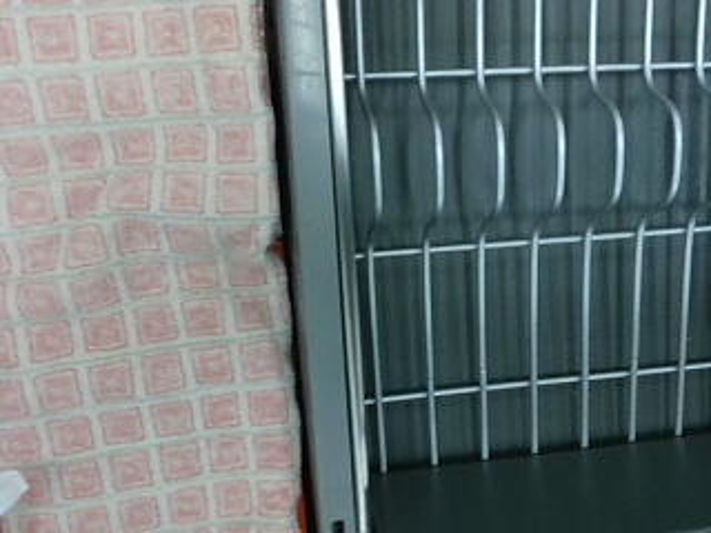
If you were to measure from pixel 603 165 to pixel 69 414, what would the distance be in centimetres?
30.7

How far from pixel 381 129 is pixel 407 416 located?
0.165m

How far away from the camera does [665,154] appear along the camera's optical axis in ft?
1.294

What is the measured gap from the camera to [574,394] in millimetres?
408

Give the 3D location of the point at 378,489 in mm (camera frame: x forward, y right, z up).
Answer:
(377, 6, -124)

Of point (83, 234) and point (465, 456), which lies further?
point (465, 456)

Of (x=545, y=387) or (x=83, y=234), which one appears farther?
(x=545, y=387)

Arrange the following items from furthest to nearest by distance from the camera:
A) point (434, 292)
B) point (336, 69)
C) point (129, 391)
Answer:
point (434, 292), point (129, 391), point (336, 69)

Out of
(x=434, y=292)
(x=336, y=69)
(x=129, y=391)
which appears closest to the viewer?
(x=336, y=69)

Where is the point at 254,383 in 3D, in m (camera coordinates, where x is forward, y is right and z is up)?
(0.311, -0.052, -0.054)

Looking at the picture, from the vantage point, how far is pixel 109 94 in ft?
0.912

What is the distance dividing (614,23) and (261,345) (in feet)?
0.847

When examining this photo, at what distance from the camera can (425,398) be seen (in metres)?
0.396

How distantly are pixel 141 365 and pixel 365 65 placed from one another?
0.188m

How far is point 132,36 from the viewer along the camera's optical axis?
10.78 inches

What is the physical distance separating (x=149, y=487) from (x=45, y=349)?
0.262 feet

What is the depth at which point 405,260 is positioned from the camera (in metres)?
0.380

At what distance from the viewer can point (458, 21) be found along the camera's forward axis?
1.186 ft

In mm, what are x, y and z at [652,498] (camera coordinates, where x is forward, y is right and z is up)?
(361, 150, -123)

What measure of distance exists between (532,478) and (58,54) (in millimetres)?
314

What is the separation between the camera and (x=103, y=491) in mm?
314

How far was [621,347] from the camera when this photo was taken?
41.0 cm
